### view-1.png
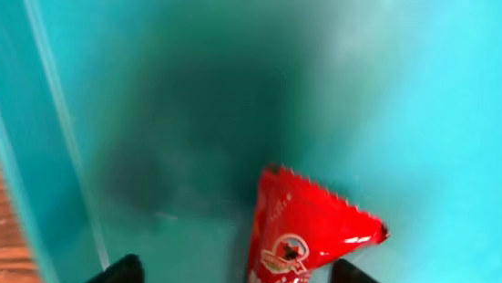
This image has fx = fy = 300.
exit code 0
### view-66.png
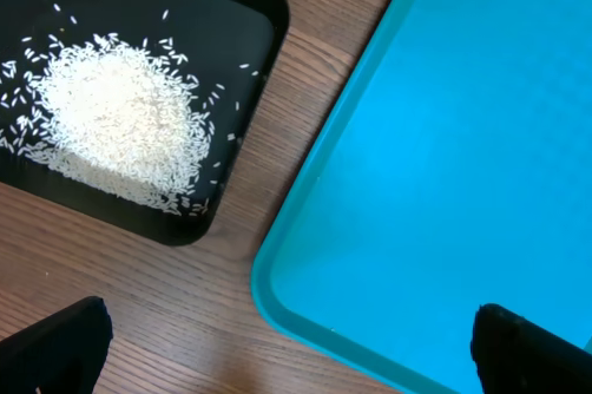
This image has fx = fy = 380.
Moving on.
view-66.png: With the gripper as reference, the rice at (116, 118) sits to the left.
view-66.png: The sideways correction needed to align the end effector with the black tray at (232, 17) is 4 centimetres to the left.
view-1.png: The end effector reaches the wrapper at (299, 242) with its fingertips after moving 2 centimetres to the right, 2 centimetres up and 1 centimetre back.
